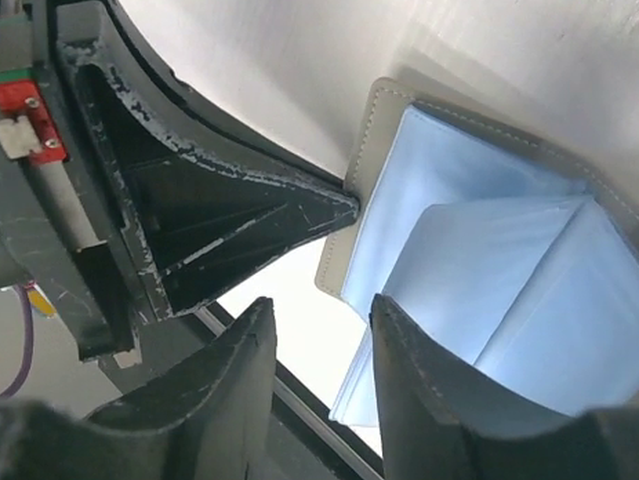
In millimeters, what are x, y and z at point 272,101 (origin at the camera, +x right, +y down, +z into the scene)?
(-20, -59, 229)

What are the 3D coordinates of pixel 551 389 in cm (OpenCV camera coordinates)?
(7.9, 5.1, 17.9)

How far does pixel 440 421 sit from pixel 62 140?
92 millimetres

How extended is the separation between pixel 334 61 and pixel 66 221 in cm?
12.1

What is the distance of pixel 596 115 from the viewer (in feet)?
0.53

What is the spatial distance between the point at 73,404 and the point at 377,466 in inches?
13.12

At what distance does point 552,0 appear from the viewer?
6.13 inches

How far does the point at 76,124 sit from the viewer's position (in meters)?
0.12

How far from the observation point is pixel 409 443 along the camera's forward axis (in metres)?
0.09

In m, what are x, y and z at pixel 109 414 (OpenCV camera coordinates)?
(-0.028, 0.023, 0.071)

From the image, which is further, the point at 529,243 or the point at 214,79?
the point at 214,79

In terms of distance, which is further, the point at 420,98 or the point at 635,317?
the point at 420,98

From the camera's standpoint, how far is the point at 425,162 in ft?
0.61

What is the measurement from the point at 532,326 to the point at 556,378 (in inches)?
0.75

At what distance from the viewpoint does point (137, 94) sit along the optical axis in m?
0.12

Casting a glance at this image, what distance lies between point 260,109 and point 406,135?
7.7 cm

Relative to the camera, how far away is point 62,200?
12.1 cm

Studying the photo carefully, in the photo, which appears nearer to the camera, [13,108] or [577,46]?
[13,108]

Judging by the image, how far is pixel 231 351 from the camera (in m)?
0.10

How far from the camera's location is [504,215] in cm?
16.9

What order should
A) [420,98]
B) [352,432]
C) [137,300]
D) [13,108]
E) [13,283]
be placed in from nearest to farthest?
[13,108]
[13,283]
[137,300]
[420,98]
[352,432]

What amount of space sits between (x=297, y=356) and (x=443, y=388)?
210 millimetres

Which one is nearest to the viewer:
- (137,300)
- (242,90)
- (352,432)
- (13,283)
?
(13,283)
